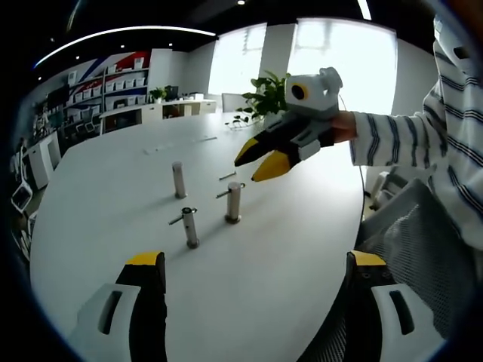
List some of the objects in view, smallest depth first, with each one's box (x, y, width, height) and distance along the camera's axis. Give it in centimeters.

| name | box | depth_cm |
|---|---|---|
| metal cylindrical pin | [181, 207, 18, 42] | 19.2 |
| metal cylindrical pin | [225, 182, 20, 42] | 24.7 |
| metal cylindrical pin | [172, 161, 15, 38] | 27.6 |
| green potted plant | [233, 70, 58, 53] | 78.7 |
| green potted plant | [149, 87, 18, 16] | 233.5 |

